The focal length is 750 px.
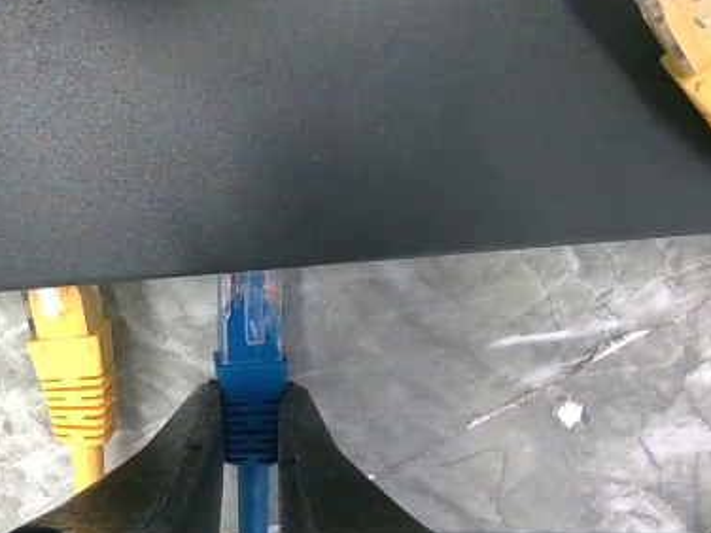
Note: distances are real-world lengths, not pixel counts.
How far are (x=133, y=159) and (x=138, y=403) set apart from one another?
0.198 ft

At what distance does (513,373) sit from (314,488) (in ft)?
0.232

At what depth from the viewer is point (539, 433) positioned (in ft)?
0.510

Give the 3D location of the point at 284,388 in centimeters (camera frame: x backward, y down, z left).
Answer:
(-13.6, 2.3, 1.3)

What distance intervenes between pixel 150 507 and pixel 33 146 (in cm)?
5.8

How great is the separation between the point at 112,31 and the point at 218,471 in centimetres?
7.0

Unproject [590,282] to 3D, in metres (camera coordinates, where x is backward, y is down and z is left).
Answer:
(-0.146, 0.003, -0.044)

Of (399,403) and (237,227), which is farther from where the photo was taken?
(399,403)

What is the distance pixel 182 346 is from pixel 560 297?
2.91 inches

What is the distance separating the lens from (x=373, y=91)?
0.108 m

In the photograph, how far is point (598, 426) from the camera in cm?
15.6

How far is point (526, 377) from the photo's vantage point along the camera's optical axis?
0.151 metres

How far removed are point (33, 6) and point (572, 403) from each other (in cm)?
12.1

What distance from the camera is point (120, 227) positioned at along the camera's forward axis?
112 mm

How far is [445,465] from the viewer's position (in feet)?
0.513

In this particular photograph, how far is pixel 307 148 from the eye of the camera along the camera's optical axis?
11.0 centimetres

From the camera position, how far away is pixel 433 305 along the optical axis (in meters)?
0.146

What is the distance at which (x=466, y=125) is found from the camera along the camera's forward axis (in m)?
0.110

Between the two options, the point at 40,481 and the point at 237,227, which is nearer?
the point at 237,227

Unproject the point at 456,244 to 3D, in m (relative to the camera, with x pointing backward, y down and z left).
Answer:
(-0.116, -0.003, -0.015)
